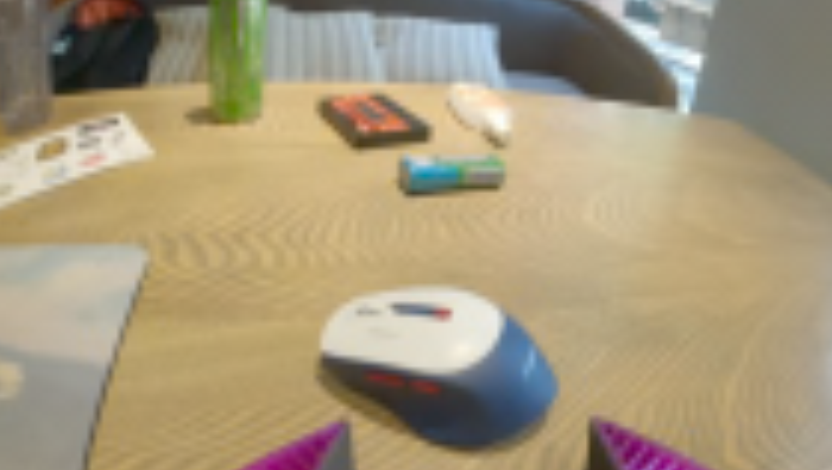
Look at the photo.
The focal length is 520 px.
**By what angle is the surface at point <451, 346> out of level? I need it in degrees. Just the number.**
13

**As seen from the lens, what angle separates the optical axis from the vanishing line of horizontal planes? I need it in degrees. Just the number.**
32

